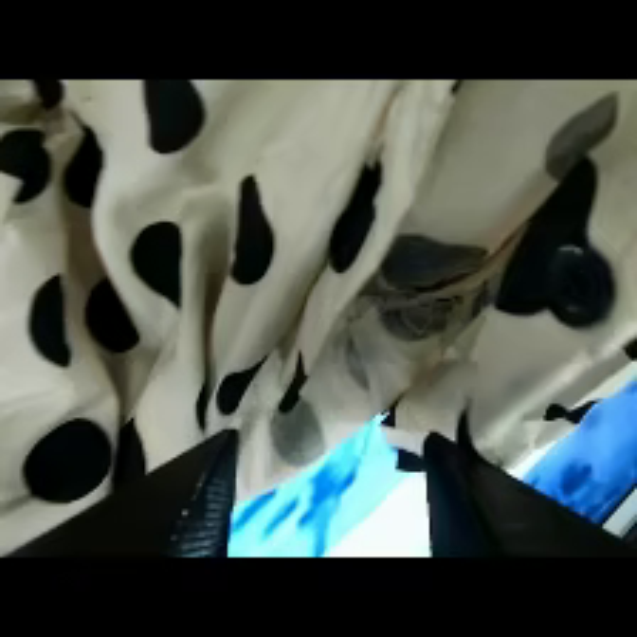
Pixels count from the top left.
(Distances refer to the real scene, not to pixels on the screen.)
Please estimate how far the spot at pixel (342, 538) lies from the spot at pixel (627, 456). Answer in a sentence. Measured in 3D, the distance from the spot at pixel (342, 538) to the spot at pixel (627, 456) is 0.161 m.
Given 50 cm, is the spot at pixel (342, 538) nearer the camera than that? yes
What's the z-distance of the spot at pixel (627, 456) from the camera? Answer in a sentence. From the viewpoint of this photo, the spot at pixel (627, 456) is 0.354 m away.
